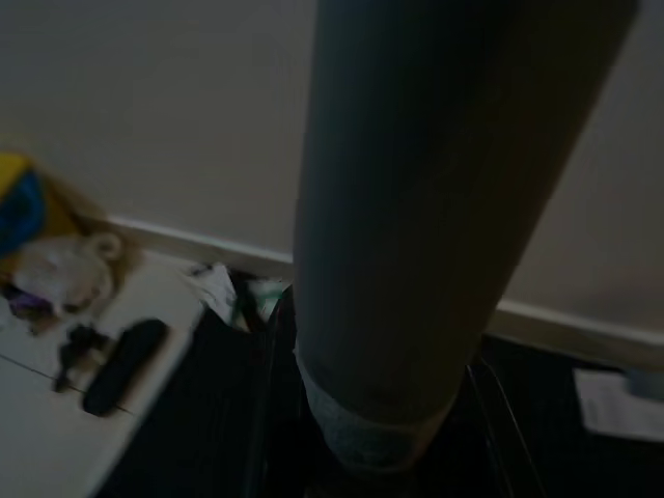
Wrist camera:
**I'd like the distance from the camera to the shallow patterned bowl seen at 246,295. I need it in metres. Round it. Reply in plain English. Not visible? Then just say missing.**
missing

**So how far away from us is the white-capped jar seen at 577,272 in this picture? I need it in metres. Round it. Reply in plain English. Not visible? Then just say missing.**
missing

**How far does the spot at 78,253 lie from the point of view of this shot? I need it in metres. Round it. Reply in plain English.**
0.96 m from the camera.

